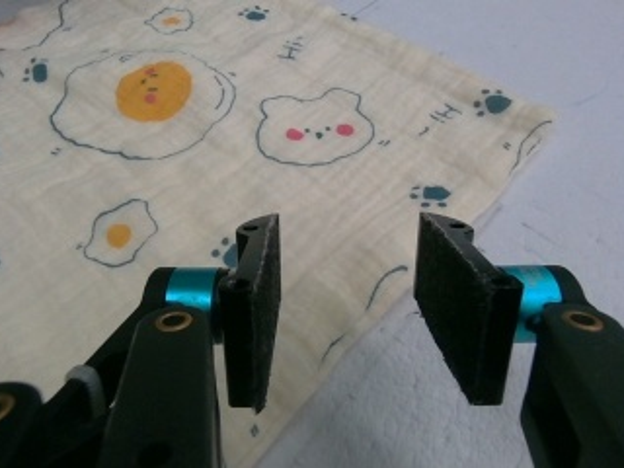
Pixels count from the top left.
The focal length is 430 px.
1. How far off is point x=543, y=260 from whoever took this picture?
about 15.2 cm
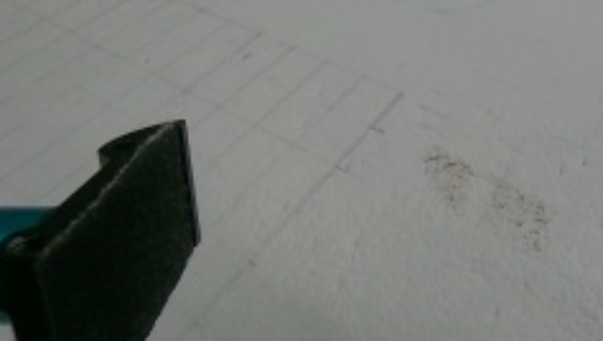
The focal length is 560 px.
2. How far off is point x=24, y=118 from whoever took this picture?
about 23.6 cm
